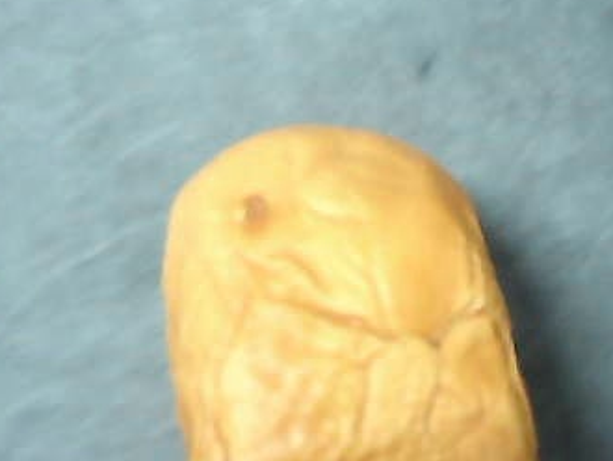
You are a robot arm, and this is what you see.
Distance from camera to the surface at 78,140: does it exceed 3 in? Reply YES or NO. YES
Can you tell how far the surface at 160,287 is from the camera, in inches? Approximately 6.0 in.
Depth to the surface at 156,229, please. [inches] Close to 6.1 in.
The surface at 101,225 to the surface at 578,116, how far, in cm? The distance is about 8.8 cm.
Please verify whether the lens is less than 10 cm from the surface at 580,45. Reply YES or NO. NO
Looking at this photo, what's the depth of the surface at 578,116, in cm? Close to 15.1 cm.
